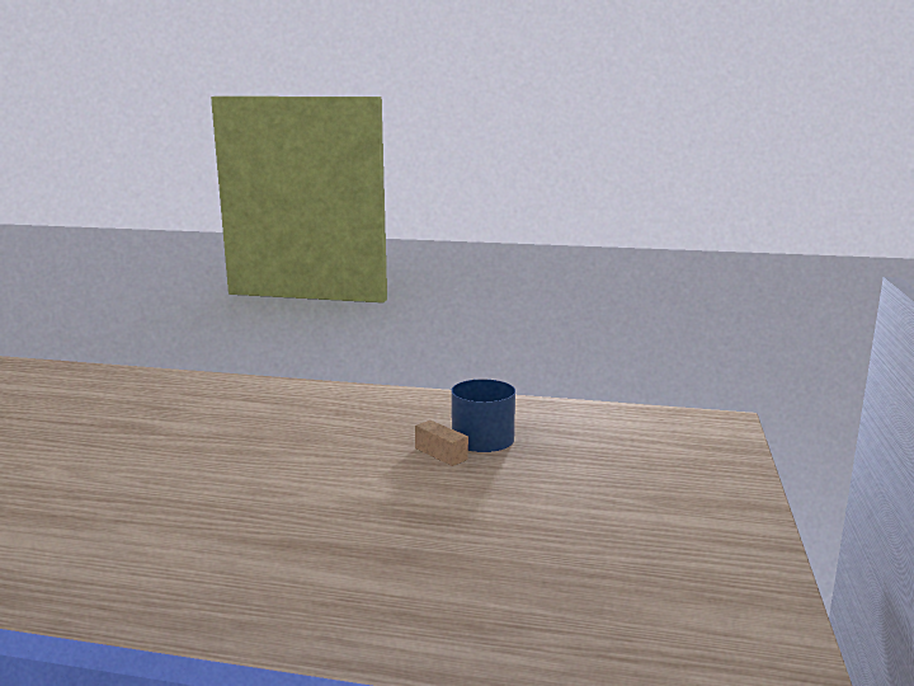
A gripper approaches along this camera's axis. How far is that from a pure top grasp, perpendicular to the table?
72 degrees.

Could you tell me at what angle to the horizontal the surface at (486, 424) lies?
89 degrees.

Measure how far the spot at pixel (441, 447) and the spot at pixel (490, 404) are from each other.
7.6 cm.

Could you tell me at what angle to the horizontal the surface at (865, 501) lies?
90 degrees.

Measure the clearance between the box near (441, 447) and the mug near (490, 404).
1.6 cm.

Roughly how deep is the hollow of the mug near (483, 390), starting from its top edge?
6.1 cm.

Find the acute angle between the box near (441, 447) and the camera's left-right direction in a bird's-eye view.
47 degrees.

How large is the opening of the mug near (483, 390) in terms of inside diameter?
7.5 cm.

